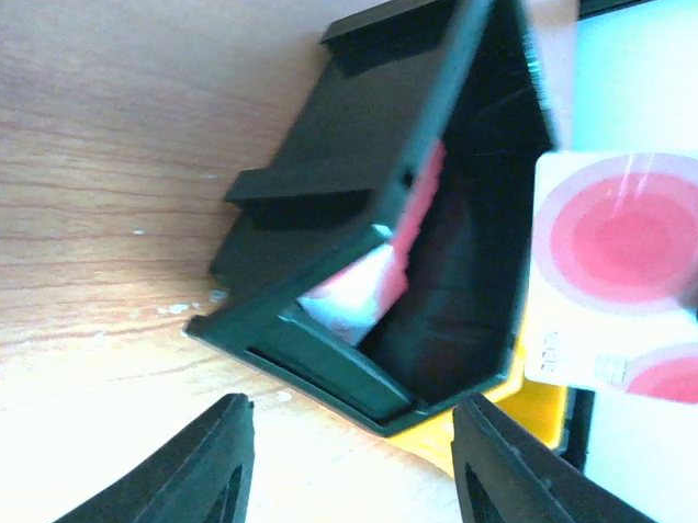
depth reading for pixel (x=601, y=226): 12.2 cm
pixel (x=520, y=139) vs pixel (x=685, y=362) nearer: pixel (x=685, y=362)
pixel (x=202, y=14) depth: 15.1 cm
